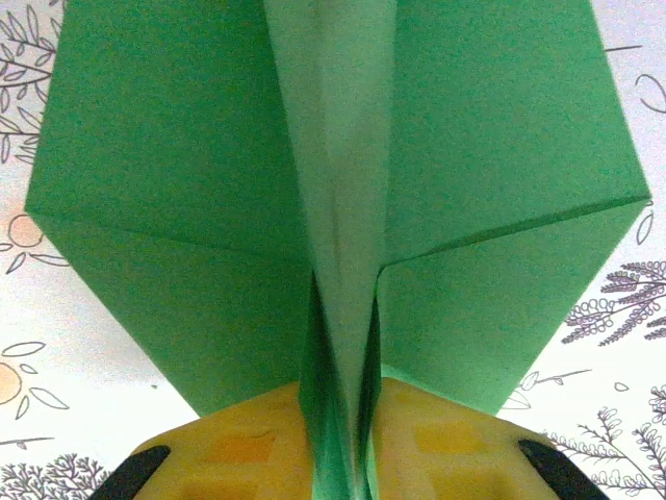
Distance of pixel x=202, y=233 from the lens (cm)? About 9.6 centimeters from the camera.
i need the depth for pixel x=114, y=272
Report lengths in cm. It's 9.7 centimeters away.
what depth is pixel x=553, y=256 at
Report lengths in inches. I'd say 3.9 inches.
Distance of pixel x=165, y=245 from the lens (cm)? It's about 9.6 centimeters away.
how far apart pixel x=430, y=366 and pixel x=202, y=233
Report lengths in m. 0.065 meters or so.
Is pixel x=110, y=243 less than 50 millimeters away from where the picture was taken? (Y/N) N
